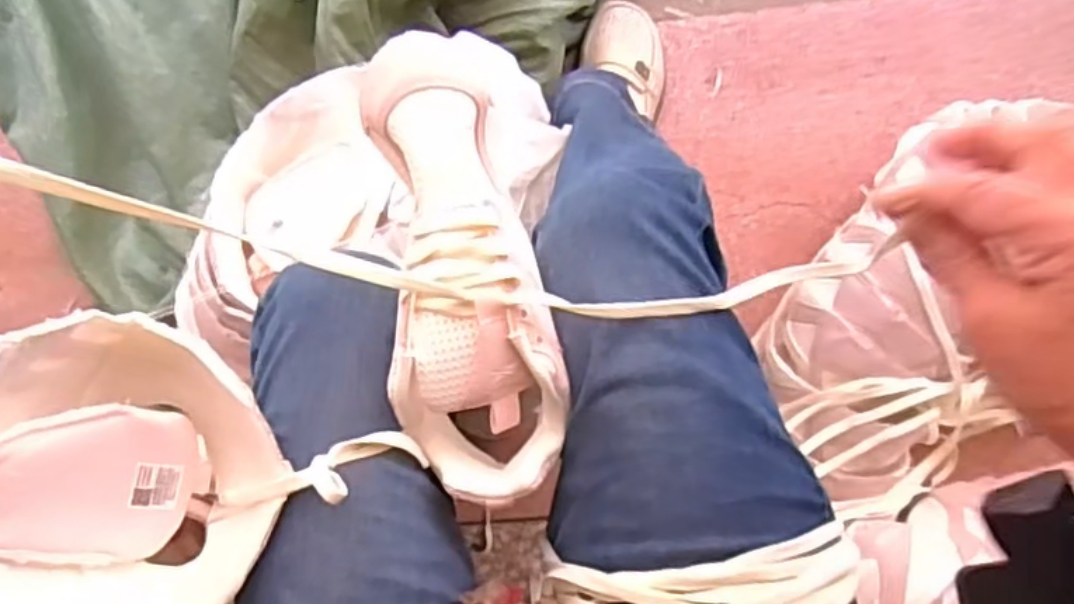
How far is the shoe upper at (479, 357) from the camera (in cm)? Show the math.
Edge pixels: (450, 36), (500, 508)
Real size ≈ 24.2 cm
Size in pixels = sqrt((500 - 450)^2 + (508 - 36)^2) = 475 px
Focal length ≈ 850 px
Depth = focal length * real size / size in pixels = 850 * 24.2 / 475 = 43.3 cm
